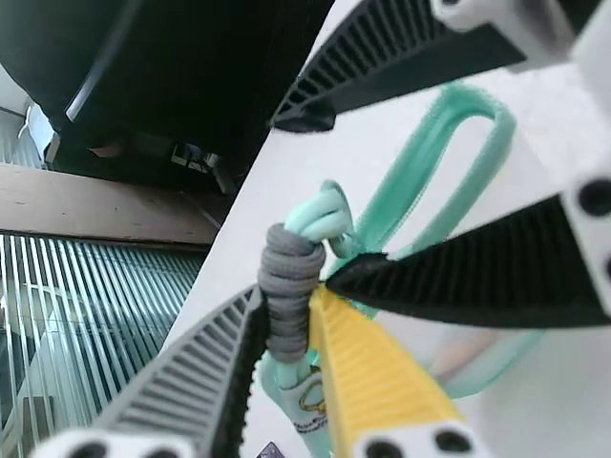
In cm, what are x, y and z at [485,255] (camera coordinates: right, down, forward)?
(3.8, 0.5, 9.2)

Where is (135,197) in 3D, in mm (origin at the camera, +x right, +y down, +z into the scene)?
(-505, -97, 1275)

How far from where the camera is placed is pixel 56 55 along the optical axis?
0.750m

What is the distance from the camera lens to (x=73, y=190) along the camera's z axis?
1.152m

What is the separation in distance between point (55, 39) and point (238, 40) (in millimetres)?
327

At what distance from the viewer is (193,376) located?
3.64 inches

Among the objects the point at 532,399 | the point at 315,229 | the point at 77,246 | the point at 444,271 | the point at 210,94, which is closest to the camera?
the point at 444,271

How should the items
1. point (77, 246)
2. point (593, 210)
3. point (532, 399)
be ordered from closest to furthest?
point (593, 210), point (532, 399), point (77, 246)

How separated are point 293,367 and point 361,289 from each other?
38 millimetres

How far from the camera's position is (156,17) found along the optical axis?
0.546 metres

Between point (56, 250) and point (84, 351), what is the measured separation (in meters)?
0.313

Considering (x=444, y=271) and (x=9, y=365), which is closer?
(x=444, y=271)

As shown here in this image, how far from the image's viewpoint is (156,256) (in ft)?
3.900

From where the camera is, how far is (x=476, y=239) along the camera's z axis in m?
0.094

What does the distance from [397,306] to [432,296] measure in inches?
0.42

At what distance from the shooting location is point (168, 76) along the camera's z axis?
2.042 ft

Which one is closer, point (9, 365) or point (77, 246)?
point (9, 365)

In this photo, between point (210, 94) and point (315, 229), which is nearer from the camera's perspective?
point (315, 229)

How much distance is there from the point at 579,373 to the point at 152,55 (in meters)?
0.589

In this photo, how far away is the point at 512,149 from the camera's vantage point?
342mm

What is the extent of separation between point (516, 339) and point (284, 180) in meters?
0.310

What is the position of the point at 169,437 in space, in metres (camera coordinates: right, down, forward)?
(-0.024, 0.037, 0.077)

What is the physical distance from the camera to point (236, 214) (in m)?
0.577
